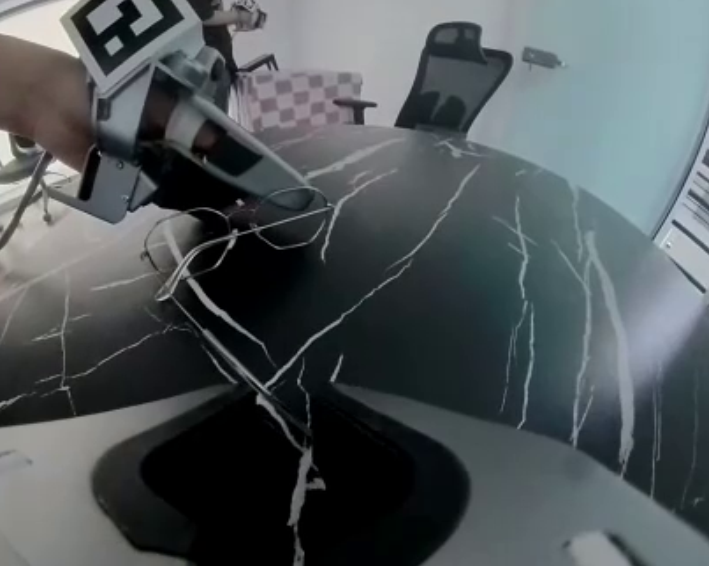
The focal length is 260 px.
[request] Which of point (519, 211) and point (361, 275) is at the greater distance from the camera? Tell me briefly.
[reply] Comparing point (361, 275) and point (519, 211), the more distant object is point (519, 211).
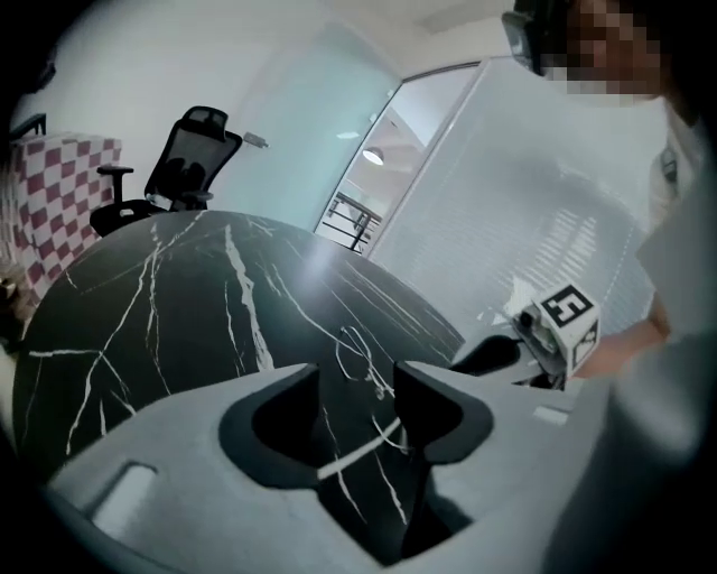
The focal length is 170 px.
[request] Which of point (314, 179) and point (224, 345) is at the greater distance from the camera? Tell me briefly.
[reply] Comparing point (224, 345) and point (314, 179), the more distant object is point (314, 179).
